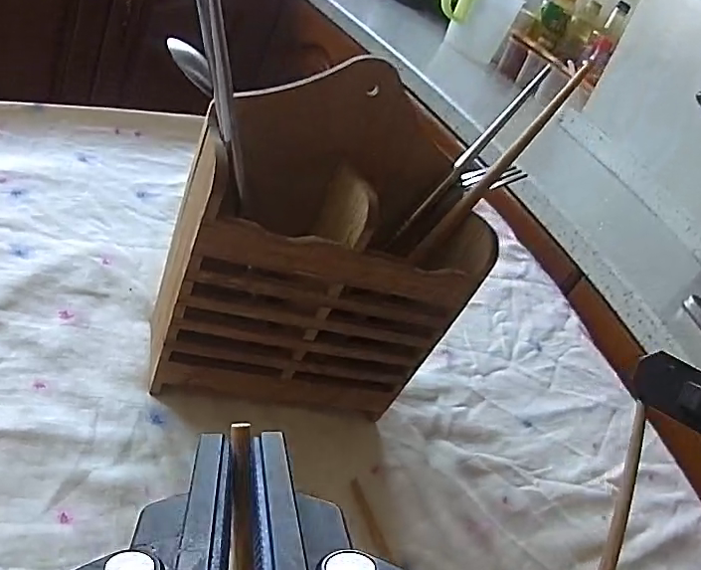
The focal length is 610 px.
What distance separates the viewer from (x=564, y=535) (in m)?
0.36

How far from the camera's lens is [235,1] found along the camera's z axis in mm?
1176

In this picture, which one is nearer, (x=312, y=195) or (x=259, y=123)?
(x=259, y=123)

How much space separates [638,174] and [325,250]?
2.667 feet

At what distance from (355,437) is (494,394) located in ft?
0.45

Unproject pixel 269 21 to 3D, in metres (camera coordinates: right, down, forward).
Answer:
(-0.156, -0.568, 1.233)

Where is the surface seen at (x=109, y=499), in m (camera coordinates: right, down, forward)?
(-0.107, 0.099, 0.252)

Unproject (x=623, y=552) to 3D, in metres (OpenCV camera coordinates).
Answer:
(0.199, 0.181, 0.371)

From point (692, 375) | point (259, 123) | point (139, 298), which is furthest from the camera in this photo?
point (139, 298)

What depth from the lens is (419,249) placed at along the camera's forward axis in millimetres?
325

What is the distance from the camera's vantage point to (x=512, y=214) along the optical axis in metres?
0.72

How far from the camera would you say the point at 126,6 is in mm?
1092

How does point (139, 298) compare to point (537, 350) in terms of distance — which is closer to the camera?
point (139, 298)

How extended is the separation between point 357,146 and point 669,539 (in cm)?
37.2

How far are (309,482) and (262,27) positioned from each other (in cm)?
114.4

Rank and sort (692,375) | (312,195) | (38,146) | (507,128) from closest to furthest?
(692,375) < (312,195) < (38,146) < (507,128)

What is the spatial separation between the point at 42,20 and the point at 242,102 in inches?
40.42

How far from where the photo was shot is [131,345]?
32.9 cm

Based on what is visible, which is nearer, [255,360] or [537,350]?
[255,360]

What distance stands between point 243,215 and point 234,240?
0.01m

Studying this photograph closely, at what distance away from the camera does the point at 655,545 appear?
0.39 meters

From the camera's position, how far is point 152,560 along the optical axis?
76mm

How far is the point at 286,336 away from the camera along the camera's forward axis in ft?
1.00
